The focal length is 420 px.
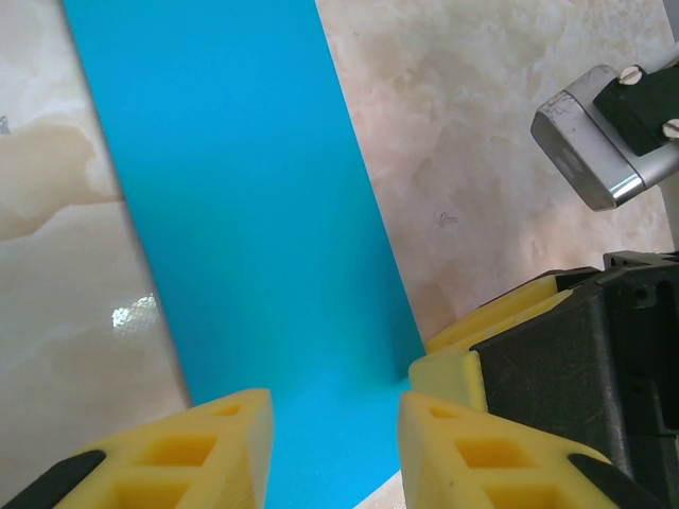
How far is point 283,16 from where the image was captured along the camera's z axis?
164mm

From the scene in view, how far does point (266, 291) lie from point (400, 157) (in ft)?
0.296

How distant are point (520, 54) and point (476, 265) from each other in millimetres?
149

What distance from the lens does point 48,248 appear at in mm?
112

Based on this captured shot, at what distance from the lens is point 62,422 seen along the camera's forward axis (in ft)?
0.356

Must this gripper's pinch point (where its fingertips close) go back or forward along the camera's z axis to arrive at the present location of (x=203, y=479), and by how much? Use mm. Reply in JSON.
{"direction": "back", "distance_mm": 36}

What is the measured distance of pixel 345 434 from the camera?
0.155m

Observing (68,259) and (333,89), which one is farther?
(333,89)

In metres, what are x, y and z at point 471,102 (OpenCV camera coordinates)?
(0.075, -0.084, 0.225)

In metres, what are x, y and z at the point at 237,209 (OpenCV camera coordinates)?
(-0.033, -0.017, 0.143)

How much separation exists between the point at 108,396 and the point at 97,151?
0.231 ft

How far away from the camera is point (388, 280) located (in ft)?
0.578

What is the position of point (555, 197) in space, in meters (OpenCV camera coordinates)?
(0.140, -0.038, 0.261)

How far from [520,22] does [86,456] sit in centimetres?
31.5

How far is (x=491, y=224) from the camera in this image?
22.1cm

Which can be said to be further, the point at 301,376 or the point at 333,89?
the point at 333,89

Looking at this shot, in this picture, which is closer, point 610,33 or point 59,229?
point 59,229

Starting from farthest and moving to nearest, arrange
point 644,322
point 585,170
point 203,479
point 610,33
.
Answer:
point 610,33 > point 585,170 > point 644,322 > point 203,479

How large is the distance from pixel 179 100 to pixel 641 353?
0.500 feet

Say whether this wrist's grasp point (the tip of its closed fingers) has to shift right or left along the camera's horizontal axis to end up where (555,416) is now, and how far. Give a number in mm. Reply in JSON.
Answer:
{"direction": "right", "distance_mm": 57}

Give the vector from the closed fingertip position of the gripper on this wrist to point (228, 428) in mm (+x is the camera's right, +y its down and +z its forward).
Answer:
(-19, -5, -22)

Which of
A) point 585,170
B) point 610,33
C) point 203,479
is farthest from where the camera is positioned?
point 610,33

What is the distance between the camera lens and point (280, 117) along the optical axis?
0.157 meters

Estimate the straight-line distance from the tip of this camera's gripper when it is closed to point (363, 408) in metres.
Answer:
0.072

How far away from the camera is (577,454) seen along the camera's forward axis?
2.51 inches

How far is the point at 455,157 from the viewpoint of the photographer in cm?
21.1
